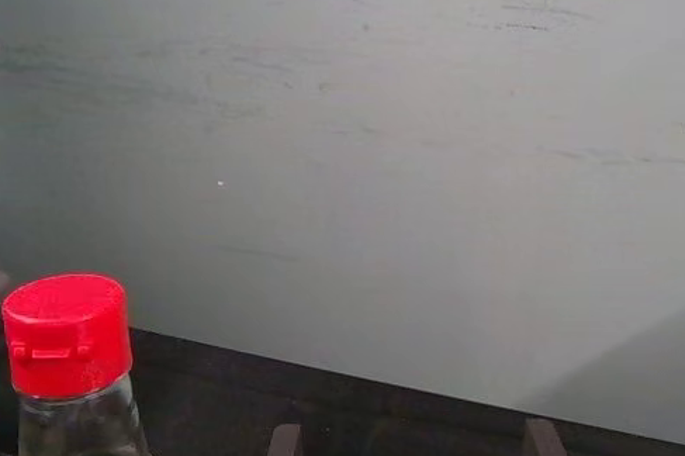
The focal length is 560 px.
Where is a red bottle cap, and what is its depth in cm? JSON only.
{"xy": [63, 320], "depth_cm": 14.0}
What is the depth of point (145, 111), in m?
0.701
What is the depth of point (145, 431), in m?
0.346
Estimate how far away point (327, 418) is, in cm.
37.0
